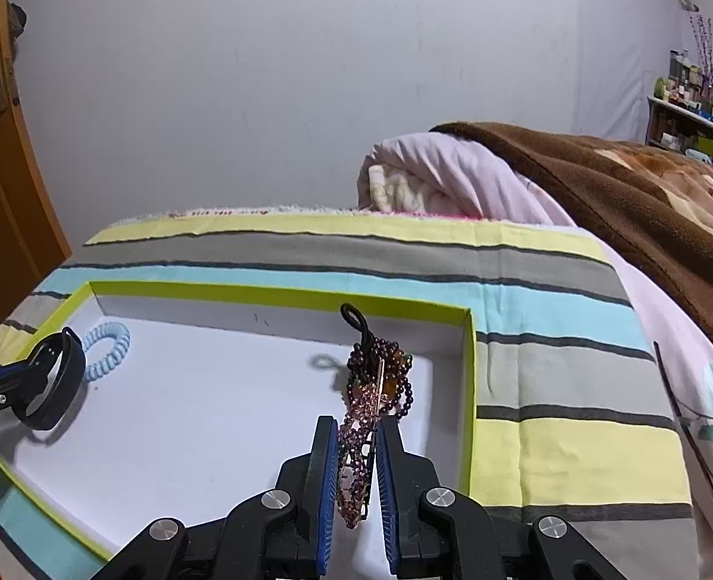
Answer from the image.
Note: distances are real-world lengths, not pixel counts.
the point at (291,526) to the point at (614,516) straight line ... 133mm
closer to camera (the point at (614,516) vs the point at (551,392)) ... the point at (614,516)
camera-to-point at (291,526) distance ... 64mm
